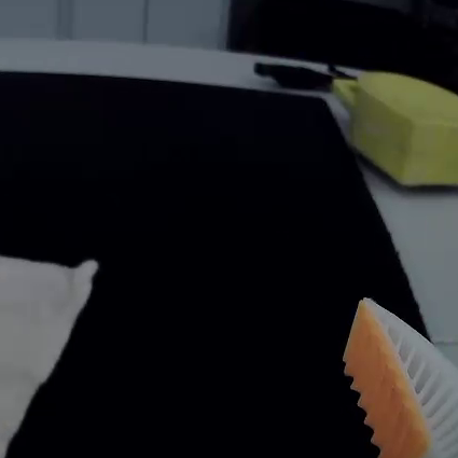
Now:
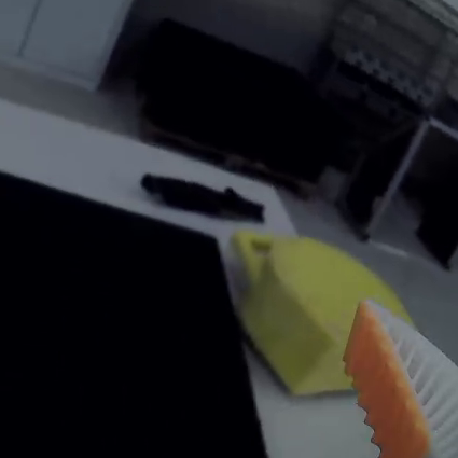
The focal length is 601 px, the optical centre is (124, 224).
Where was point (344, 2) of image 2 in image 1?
out of view
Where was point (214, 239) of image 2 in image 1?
[323, 100]
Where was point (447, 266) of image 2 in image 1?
out of view
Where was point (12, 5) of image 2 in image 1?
[123, 0]
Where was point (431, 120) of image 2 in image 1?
out of view
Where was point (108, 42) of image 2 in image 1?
[222, 16]
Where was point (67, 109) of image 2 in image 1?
hidden
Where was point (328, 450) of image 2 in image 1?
[441, 227]
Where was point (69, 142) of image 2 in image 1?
[190, 58]
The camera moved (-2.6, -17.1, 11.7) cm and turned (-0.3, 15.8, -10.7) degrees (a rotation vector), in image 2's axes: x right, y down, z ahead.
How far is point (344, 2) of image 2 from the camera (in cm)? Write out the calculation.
Same point in image 1: out of view, so can't triangulate
Depth by eye ≈ 330.8 cm
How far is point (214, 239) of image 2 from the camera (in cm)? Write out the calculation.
Same point in image 1: (323, 100)
Lens distortion: too large to triangulate
Depth by eye ≈ 75.2 cm
